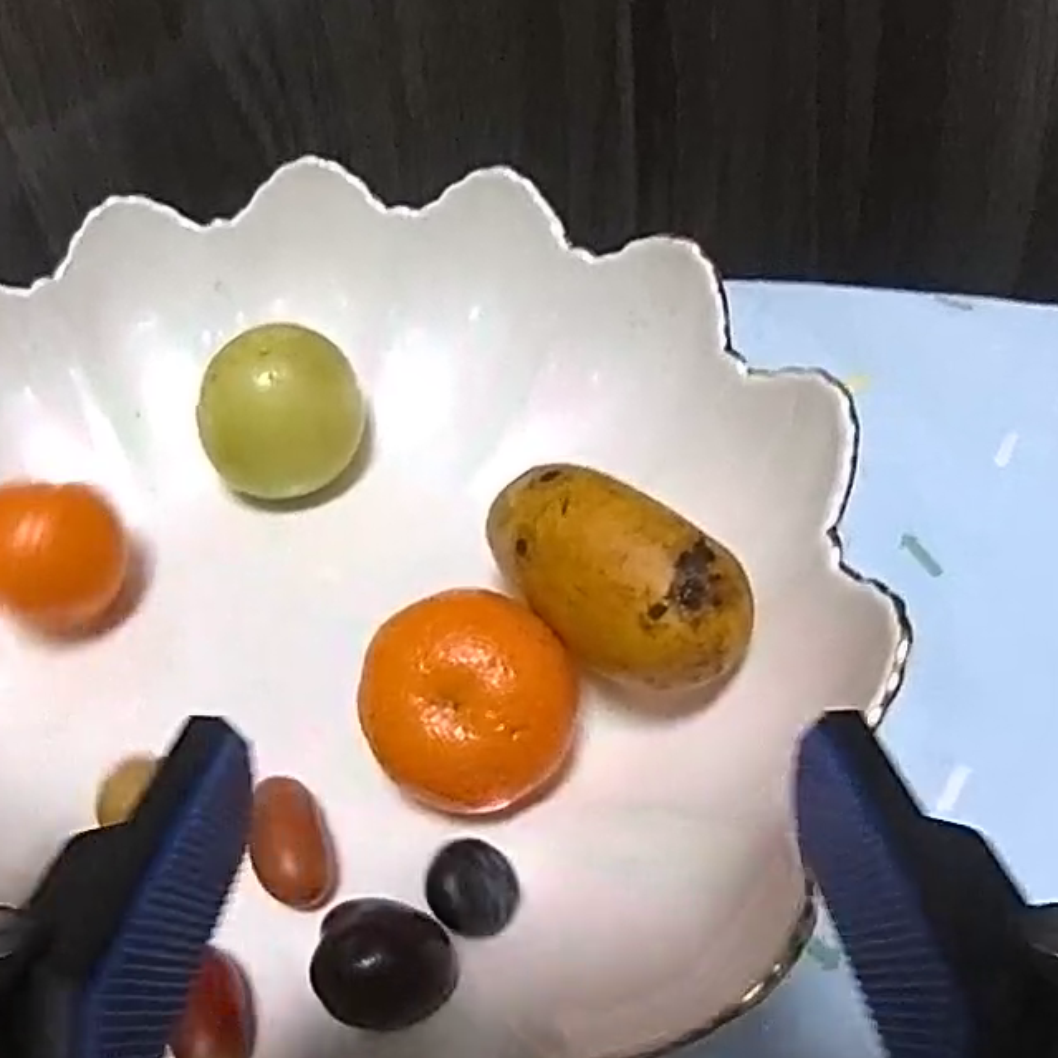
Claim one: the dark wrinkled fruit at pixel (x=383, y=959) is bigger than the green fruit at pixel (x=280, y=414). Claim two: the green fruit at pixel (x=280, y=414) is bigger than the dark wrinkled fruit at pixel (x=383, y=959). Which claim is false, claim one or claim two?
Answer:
Claim one
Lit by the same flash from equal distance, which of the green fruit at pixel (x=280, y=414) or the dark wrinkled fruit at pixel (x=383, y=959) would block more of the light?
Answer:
The green fruit
